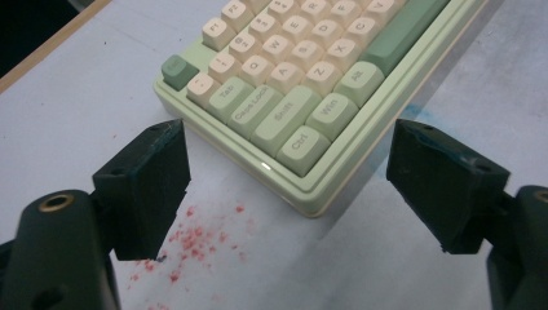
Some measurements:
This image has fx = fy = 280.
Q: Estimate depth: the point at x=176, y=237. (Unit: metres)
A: 0.162 meters from the camera.
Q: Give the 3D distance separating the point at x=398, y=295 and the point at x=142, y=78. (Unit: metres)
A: Around 0.251 meters.
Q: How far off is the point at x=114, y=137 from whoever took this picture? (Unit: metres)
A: That's 0.222 meters.
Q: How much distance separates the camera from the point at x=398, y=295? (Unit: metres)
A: Approximately 0.118 meters.
